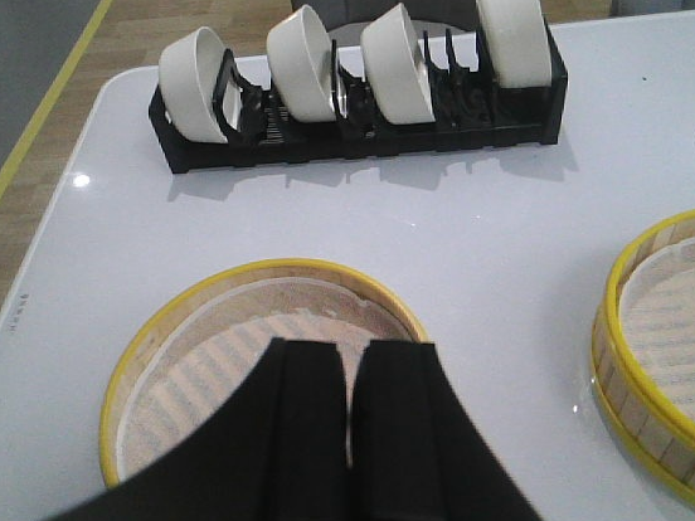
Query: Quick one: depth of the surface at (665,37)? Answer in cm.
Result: 72.7 cm
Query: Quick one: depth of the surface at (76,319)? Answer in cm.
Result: 53.7 cm
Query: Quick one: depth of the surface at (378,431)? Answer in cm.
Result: 8.8 cm
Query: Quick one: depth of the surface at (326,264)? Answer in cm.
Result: 46.5 cm
